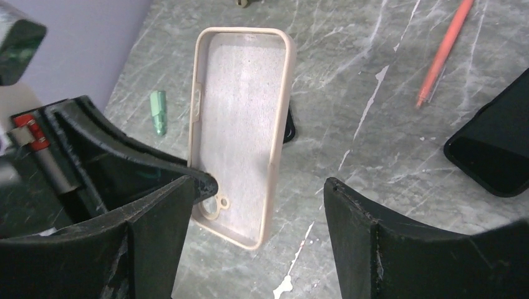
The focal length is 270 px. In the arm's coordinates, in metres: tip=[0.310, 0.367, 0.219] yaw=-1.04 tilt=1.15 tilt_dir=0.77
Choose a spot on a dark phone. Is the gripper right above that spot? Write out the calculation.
Dark phone: pixel (487, 147)
Where the gripper would land: (344, 196)
Error right in the picture: about 0.145 m
Error up in the picture: about 0.044 m
Picture right, in the arm's axes = (cos(yaw), sin(yaw)) = (cos(-1.04), sin(-1.04)) = (0.506, -0.862)
Picture up, in the arm's axes = (-sin(yaw), cos(yaw)) = (0.862, 0.506)
Move = error right * picture right + error up * picture up = 0.145 * (0.506, -0.862) + 0.044 * (0.862, 0.506) = (0.111, -0.103) m
Goal = tip + move = (0.310, 0.367) + (0.111, -0.103) = (0.421, 0.264) m
Length of the move = sqrt(0.111^2 + (-0.103)^2) = 0.151 m
Lined up (within 0.02 m)? 0.151 >= 0.02, so no
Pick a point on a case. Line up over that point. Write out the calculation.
Case: pixel (245, 56)
Where the gripper would land: (344, 196)
Error right in the picture: about -0.016 m
Error up in the picture: about 0.086 m
Picture right, in the arm's axes = (cos(yaw), sin(yaw)) = (cos(-1.04), sin(-1.04)) = (0.506, -0.862)
Picture up, in the arm's axes = (-sin(yaw), cos(yaw)) = (0.862, 0.506)
Move = error right * picture right + error up * picture up = -0.016 * (0.506, -0.862) + 0.086 * (0.862, 0.506) = (0.066, 0.057) m
Goal = tip + move = (0.310, 0.367) + (0.066, 0.057) = (0.376, 0.424) m
Length of the move = sqrt(0.066^2 + 0.057^2) = 0.087 m
Lined up before the move (within 0.02 m)? 0.087 >= 0.02, so no
